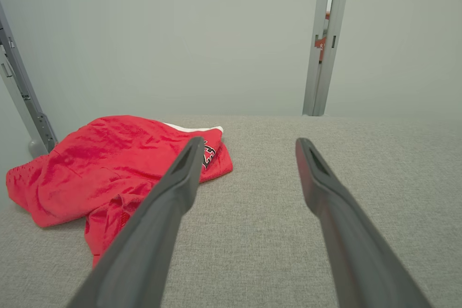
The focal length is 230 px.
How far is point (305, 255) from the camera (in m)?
0.215
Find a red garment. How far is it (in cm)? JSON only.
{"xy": [92, 180], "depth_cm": 25.7}
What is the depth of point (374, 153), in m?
0.350
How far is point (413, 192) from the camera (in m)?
0.276
